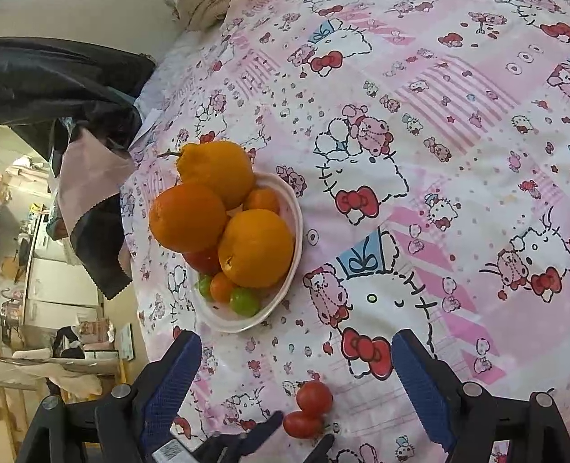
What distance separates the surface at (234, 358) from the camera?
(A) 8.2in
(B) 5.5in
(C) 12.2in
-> C
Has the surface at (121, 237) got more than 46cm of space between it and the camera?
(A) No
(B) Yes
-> B
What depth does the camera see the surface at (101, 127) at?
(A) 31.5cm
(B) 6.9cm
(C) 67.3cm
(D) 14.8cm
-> C
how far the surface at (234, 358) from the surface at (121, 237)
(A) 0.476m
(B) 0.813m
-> A
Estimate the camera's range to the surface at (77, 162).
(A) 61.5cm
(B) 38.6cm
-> A
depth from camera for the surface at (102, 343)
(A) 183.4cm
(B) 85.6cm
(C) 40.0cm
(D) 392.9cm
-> A
